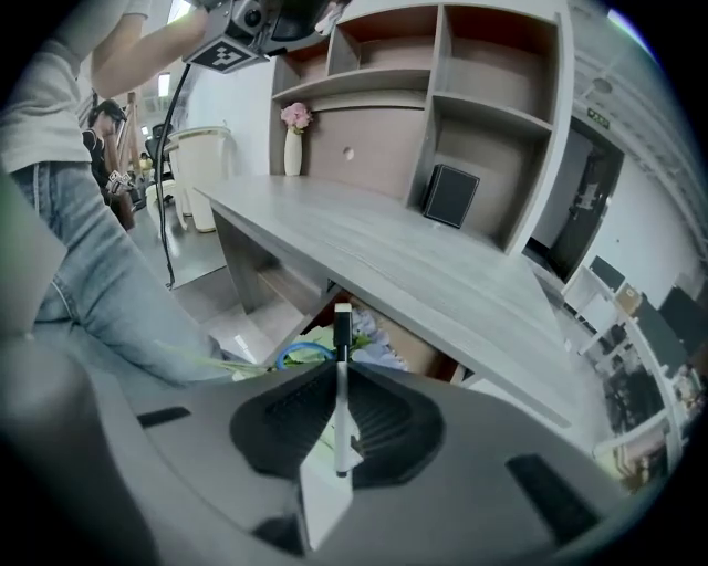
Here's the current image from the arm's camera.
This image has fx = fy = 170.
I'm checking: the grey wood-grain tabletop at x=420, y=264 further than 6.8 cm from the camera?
yes
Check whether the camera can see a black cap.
yes
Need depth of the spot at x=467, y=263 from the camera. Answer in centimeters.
19 cm
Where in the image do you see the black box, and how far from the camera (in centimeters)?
x=453, y=194, 28 cm
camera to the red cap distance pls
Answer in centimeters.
not found
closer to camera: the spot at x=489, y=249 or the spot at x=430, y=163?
the spot at x=489, y=249
